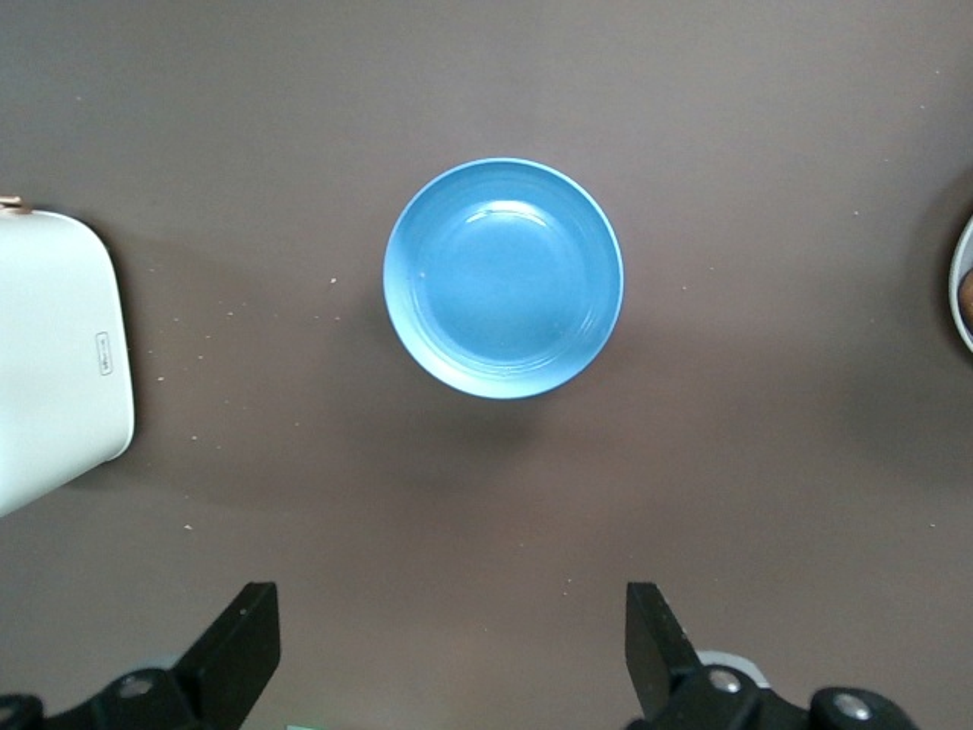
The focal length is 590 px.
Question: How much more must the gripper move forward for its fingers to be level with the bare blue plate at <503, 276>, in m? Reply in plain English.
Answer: Counting only the direction the gripper points, the bare blue plate at <503, 276> is ahead of the jaw tips by 0.350 m.

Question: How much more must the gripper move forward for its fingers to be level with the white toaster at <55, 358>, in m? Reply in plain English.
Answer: Counting only the direction the gripper points, the white toaster at <55, 358> is ahead of the jaw tips by 0.296 m.

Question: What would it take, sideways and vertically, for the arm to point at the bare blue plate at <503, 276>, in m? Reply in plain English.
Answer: In the wrist camera view, aligning the jaws with the bare blue plate at <503, 276> takes a move of 0.020 m right and 0.113 m up.

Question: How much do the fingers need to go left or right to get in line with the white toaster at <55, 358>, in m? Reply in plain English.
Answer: Compared with the fingertips, the white toaster at <55, 358> sits off to the side by 0.330 m left.

